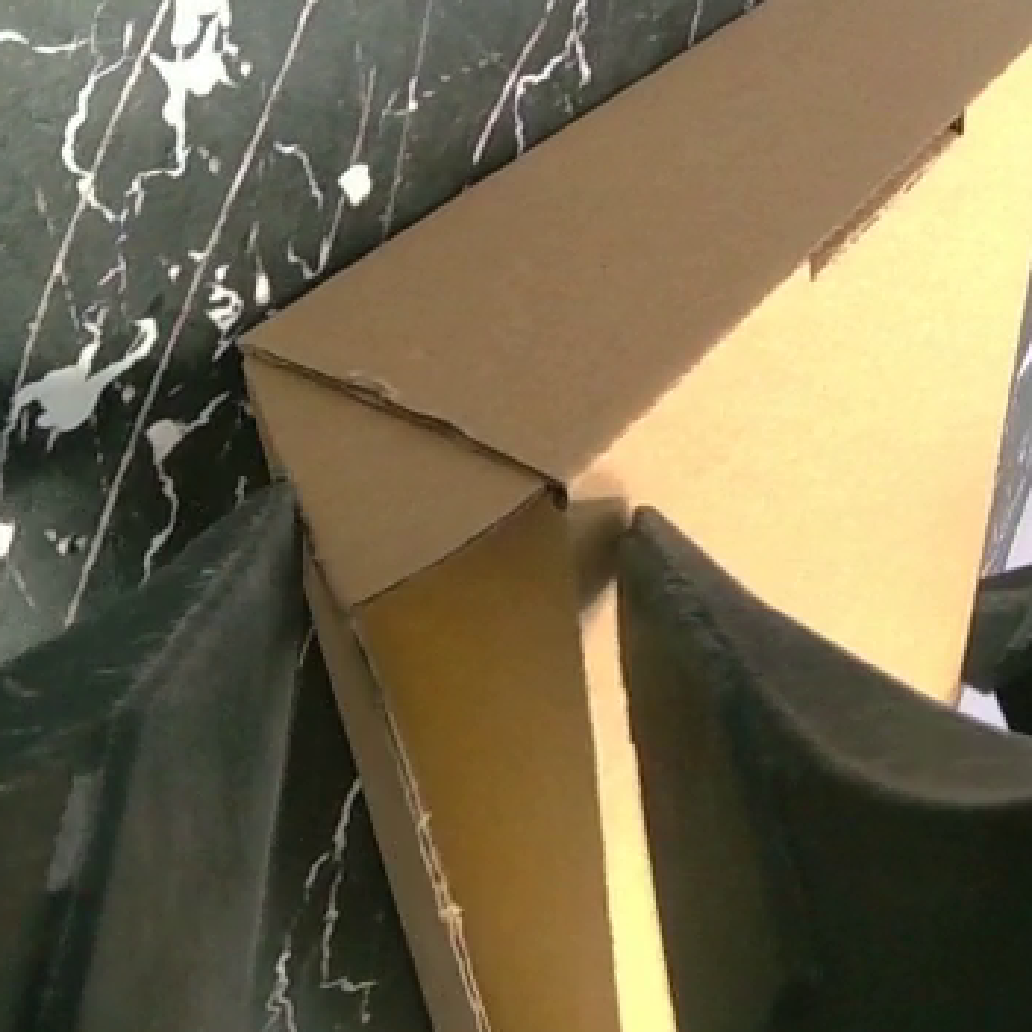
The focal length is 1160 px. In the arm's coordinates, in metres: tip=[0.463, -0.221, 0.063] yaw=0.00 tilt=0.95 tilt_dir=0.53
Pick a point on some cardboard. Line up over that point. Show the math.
Cardboard: at (730, 310)
Spot straight below the gripper: (456, 524)
Error right in the image ≈ 0.043 m
Error up in the image ≈ 0.019 m
Image right, in the arm's axes = (cos(yaw), sin(yaw)) = (cos(0.00), sin(0.00)) = (1.000, 0.000)
Image up, in the arm's axes = (-sin(yaw), cos(yaw)) = (0.000, 1.000)
Move = error right * image right + error up * image up = 0.043 * (1.000, 0.000) + 0.019 * (0.000, 1.000) = (0.043, 0.019) m
New position = tip + move = (0.463, -0.221) + (0.043, 0.019) = (0.506, -0.202) m
Length of the move = sqrt(0.043^2 + 0.019^2) = 0.047 m
Already lined up (within 0.02 m)? 0.047 >= 0.02, so no
